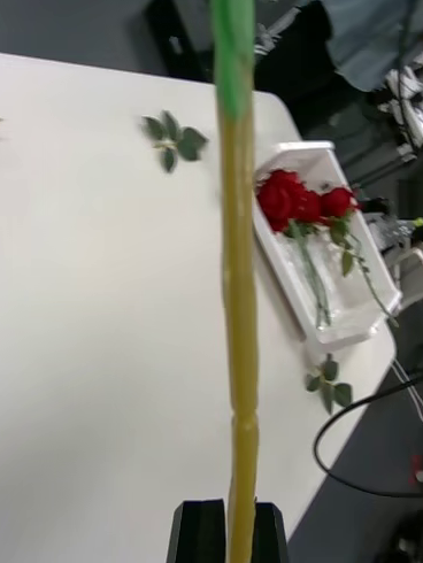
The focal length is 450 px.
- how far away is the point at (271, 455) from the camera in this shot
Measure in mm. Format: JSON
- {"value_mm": 648}
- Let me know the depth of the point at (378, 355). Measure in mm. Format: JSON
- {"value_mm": 1043}
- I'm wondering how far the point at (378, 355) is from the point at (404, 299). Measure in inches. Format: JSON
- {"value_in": 41.1}
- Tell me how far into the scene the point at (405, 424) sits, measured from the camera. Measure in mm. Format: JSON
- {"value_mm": 2732}
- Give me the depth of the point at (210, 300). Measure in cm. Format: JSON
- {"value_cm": 67.5}
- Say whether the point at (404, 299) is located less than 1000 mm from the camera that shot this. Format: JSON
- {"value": false}
